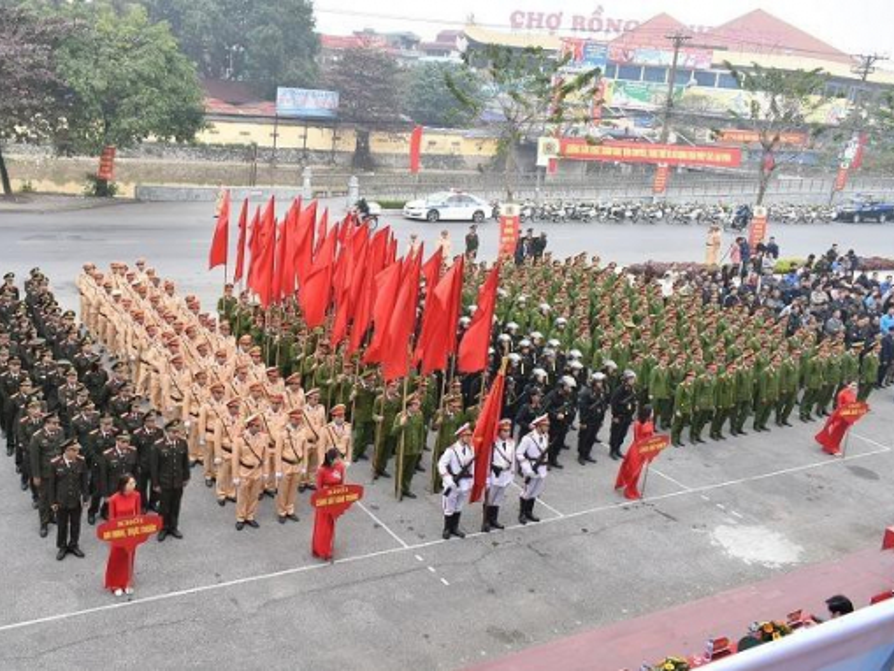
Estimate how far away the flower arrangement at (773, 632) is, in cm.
553.5
